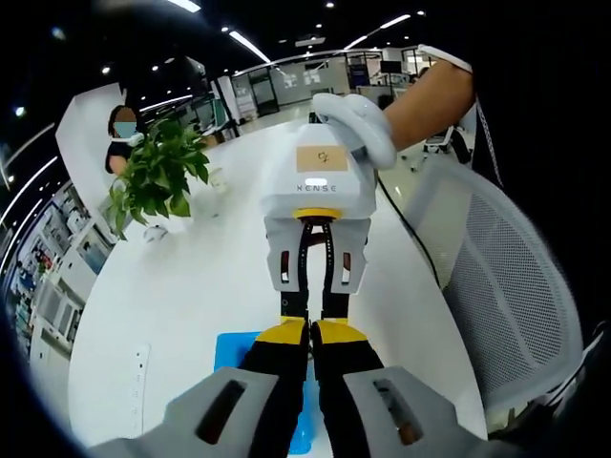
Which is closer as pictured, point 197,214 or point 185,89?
point 197,214

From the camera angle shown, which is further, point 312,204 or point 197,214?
point 197,214

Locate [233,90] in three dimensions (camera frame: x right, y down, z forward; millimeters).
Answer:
(-2226, -4043, 4520)

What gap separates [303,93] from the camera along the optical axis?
4767 mm

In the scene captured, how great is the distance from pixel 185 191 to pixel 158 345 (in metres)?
0.401

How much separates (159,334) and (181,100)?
20.364 ft

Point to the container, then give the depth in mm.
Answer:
(226, 347), 234 mm

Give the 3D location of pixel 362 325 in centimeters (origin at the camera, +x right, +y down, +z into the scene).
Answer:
(7.6, 14.0, 26.3)

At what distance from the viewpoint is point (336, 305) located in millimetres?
157

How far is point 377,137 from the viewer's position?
96mm

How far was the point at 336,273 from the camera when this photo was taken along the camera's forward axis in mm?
158

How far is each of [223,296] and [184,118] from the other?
6092 mm

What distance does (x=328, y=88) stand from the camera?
4614 millimetres

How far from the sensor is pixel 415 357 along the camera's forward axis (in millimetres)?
205

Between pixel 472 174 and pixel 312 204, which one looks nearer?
pixel 312 204

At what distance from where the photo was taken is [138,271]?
0.463 meters

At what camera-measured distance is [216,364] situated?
0.662 feet

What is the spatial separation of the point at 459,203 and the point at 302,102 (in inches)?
232.62
